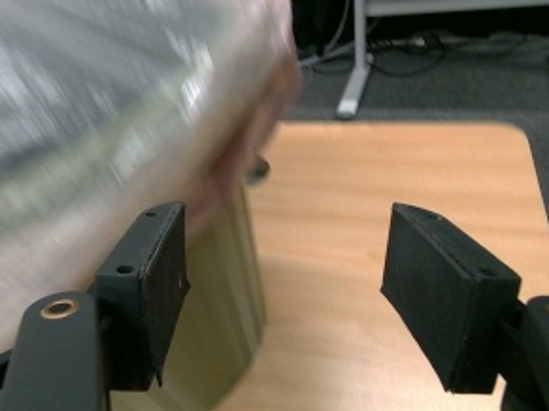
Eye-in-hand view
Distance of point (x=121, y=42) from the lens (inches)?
6.3 in.

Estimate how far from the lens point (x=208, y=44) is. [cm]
15.9 cm.

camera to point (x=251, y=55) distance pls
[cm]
14.8 cm.

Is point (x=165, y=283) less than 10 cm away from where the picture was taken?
Yes.

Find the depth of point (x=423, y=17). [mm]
1878 mm.

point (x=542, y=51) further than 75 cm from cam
Yes.

